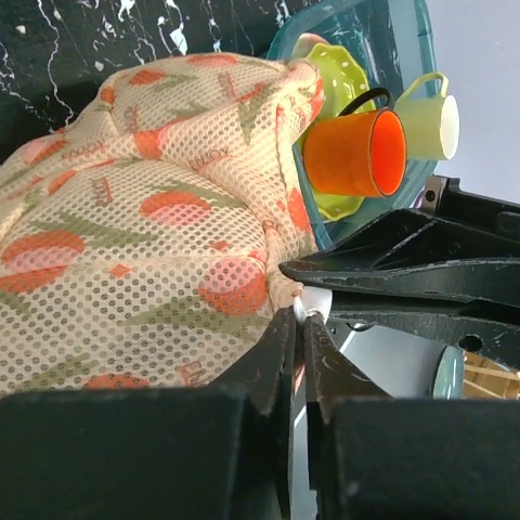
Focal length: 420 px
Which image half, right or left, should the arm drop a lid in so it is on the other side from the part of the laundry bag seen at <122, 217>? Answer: Right.
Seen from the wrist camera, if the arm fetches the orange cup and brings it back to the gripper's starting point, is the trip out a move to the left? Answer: No.
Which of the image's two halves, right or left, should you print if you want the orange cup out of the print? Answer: Left.
